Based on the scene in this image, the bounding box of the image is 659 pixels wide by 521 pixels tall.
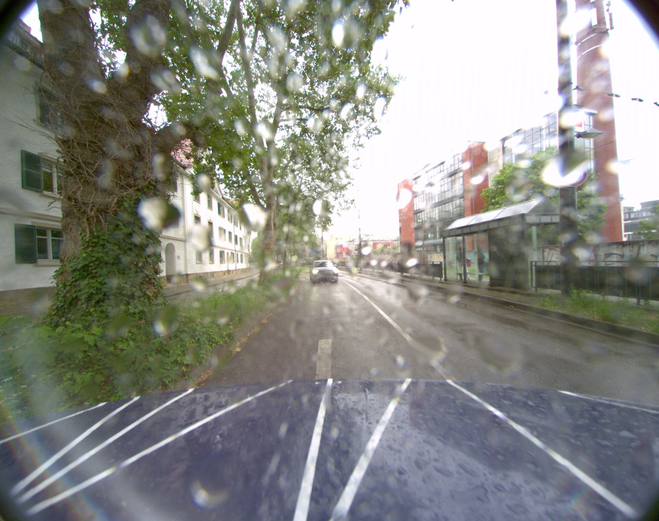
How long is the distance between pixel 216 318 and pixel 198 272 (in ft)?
61.8

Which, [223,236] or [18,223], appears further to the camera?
[223,236]

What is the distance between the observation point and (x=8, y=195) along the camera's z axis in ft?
28.4

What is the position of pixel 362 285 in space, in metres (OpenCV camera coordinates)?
(1.95, 1.37, 14.45)

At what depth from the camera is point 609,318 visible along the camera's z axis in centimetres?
461

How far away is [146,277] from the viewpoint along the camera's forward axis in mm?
3378

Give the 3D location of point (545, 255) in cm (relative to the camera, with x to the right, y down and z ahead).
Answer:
(717, -26, 774)

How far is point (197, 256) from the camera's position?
22361 mm

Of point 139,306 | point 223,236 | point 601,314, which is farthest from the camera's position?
point 223,236

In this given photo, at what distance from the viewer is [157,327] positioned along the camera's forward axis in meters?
3.29

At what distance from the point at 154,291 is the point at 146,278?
21 cm

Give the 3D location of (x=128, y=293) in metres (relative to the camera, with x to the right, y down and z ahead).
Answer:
(-2.69, 0.40, 3.08)

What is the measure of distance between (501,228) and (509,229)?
384 mm

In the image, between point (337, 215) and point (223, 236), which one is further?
point (223, 236)

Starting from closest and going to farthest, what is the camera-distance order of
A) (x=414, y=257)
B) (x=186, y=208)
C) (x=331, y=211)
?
(x=331, y=211) < (x=186, y=208) < (x=414, y=257)

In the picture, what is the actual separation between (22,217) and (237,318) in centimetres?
1094

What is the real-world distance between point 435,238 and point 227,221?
33.6m

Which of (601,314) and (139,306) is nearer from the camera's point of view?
(139,306)

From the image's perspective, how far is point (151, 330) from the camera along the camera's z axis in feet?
10.5

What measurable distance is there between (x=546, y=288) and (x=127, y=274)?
396 inches

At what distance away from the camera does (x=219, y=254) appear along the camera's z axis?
1092 inches

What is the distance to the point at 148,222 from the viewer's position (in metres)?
3.49

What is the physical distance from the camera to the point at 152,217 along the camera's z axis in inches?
140
